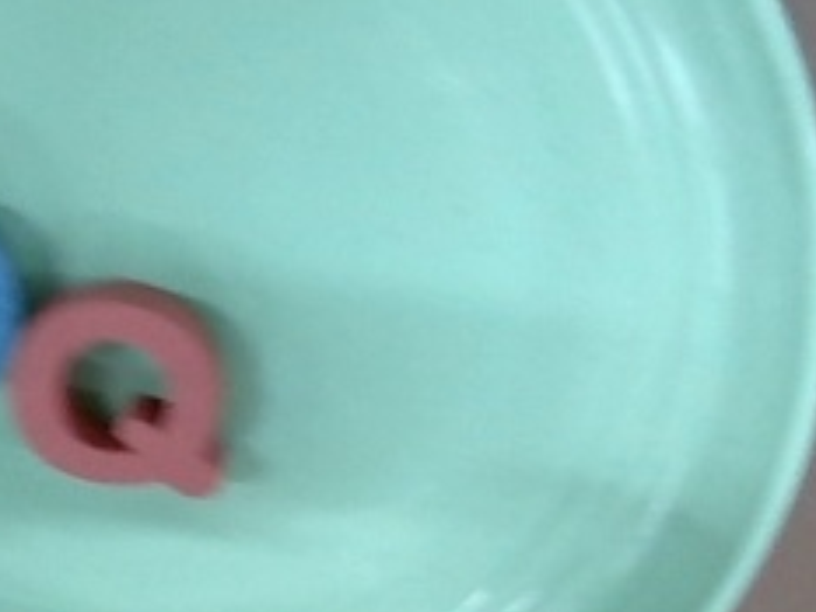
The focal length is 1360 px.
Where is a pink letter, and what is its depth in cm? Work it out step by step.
Location: (162, 438)
Endpoints: (12, 389), (222, 389)
Apparent size = 222 - 12 = 210 px
Actual size ≈ 3.2 cm
Distance = focal length × actual size / apparent size = 1360 × 3.2 / 210 = 20.7 cm
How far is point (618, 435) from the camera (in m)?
0.207
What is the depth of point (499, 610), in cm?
21.9
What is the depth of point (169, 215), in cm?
20.5
